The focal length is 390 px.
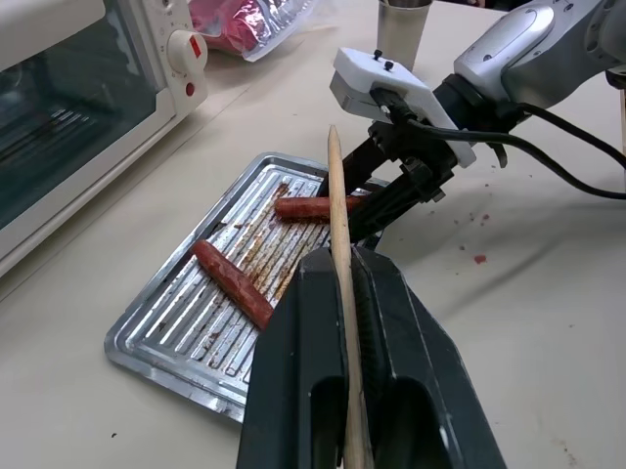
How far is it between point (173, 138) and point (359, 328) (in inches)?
14.64

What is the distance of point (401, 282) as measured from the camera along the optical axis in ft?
0.25

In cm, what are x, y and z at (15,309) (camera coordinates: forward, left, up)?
(26.1, 20.5, -5.1)

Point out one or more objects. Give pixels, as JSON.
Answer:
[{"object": "wooden skewer", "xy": [342, 293]}]

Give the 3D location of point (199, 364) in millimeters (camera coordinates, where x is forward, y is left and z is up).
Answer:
(224, 66, -76)

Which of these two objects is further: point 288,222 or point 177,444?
point 288,222

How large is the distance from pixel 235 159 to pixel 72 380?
227 mm

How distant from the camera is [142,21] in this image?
295 mm

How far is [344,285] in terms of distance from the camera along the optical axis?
0.271ft

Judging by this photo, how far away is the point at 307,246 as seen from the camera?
29.2 centimetres

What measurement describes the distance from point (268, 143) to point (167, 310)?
20.5cm

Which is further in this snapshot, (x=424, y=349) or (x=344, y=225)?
(x=344, y=225)

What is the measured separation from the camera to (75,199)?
281 mm

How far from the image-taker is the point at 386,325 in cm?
6.5

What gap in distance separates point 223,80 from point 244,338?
363 millimetres

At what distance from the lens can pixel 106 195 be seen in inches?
13.19

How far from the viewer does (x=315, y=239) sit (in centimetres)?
29.6

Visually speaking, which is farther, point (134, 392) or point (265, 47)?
point (265, 47)
